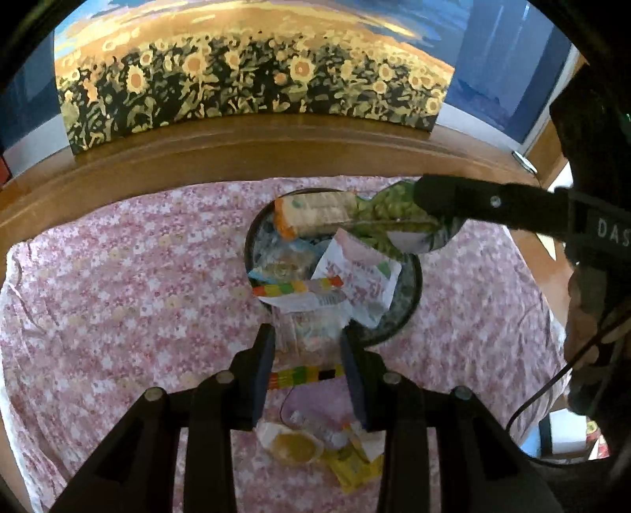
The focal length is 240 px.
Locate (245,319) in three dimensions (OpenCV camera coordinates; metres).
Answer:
(-0.049, 0.042, 0.191)

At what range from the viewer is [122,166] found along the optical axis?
0.17 metres

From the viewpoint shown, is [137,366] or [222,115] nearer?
[137,366]

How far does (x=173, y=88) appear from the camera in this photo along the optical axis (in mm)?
166

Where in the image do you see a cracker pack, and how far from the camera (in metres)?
(316,210), 0.228 metres

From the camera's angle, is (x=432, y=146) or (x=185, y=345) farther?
(x=432, y=146)

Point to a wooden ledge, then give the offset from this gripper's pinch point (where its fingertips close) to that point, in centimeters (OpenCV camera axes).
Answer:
(252, 149), offset (-5.2, -15.5, 8.8)

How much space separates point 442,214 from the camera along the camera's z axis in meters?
0.10

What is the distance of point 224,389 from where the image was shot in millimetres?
71

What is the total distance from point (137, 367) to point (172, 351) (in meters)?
0.04

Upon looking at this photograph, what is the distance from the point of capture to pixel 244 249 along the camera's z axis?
0.23 m

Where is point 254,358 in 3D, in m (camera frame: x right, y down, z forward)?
(-0.020, 0.036, 0.091)

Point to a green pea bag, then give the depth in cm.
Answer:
[391, 208], 11.2 cm

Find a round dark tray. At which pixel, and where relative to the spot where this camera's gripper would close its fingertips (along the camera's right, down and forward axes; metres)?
(410,292), offset (0.106, -0.011, 0.094)

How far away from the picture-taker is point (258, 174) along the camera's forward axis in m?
0.25

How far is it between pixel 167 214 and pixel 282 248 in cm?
12.7

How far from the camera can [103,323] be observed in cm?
16.0

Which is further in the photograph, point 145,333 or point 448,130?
point 448,130

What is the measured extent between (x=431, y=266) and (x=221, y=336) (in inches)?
9.24

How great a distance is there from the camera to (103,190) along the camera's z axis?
0.18 m

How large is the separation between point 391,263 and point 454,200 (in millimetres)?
126

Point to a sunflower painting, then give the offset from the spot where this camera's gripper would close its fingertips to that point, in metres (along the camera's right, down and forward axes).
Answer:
[245, 78], offset (-0.061, -0.230, 0.055)

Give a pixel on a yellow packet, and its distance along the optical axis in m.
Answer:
[355, 466], 0.128 m
